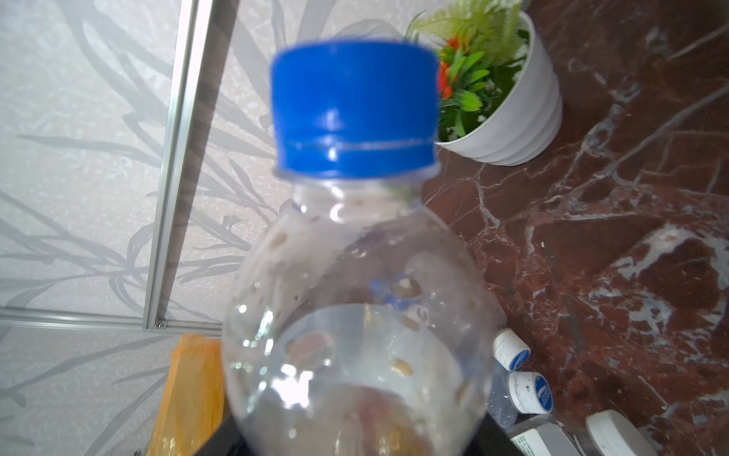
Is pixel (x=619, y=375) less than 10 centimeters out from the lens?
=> no
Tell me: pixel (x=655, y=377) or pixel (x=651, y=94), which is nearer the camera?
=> pixel (x=655, y=377)
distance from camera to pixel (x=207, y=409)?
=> ~32.6 centimeters
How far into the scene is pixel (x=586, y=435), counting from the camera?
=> ~19.7 centimeters
